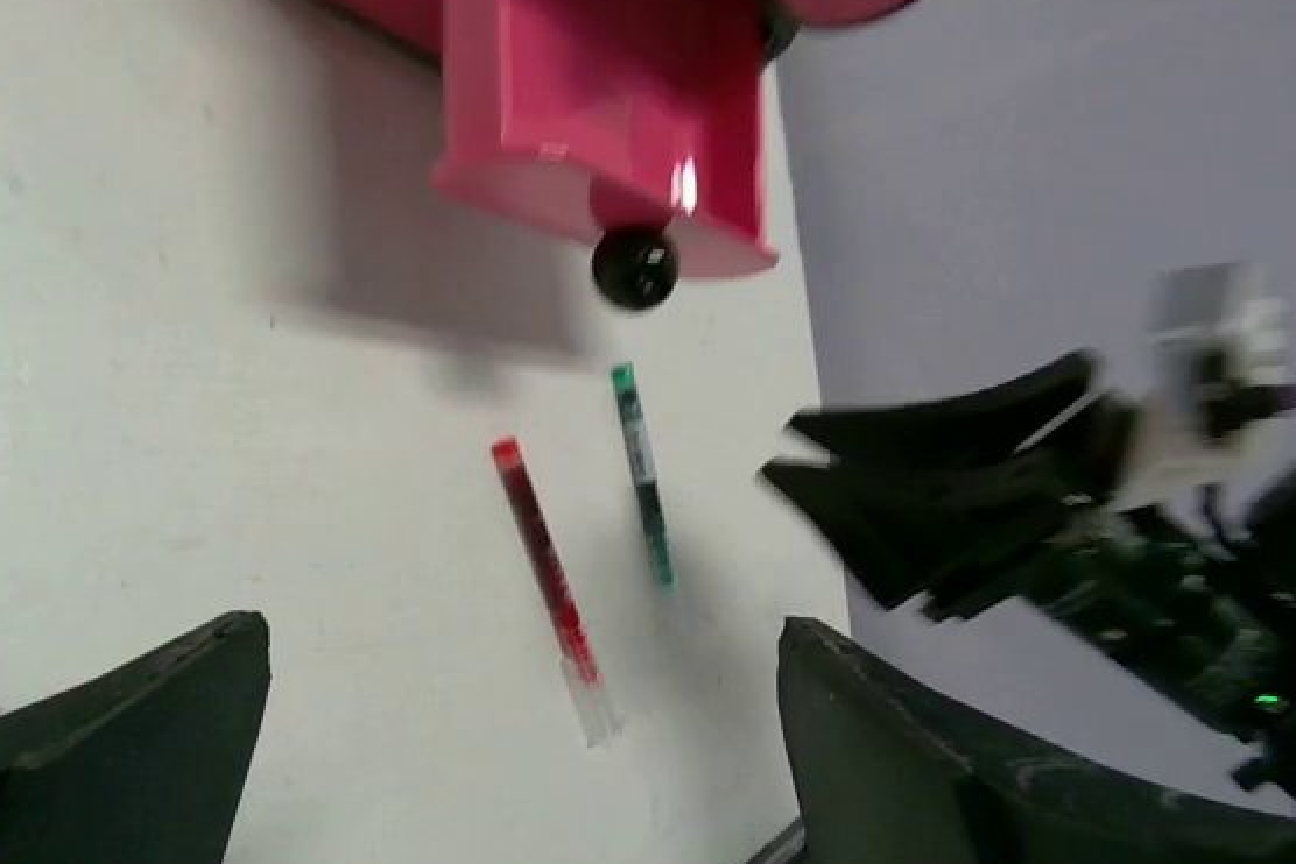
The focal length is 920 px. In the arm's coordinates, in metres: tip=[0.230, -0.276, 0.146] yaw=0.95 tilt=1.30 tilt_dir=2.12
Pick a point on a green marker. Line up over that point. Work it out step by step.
Green marker: pixel (628, 401)
Spot straight below the gripper: (70, 662)
Error right in the picture: about 0.257 m
Error up in the picture: about 0.143 m
Picture right, in the arm's axes = (cos(yaw), sin(yaw)) = (cos(0.95), sin(0.95)) = (0.582, 0.813)
Picture up, in the arm's axes = (-sin(yaw), cos(yaw)) = (-0.813, 0.582)
Move = error right * picture right + error up * picture up = 0.257 * (0.582, 0.813) + 0.143 * (-0.813, 0.582) = (0.033, 0.292) m
New position = tip + move = (0.230, -0.276) + (0.033, 0.292) = (0.263, 0.016) m
Length of the move = sqrt(0.033^2 + 0.292^2) = 0.294 m
Already lined up (within 0.02 m)? 0.294 >= 0.02, so no
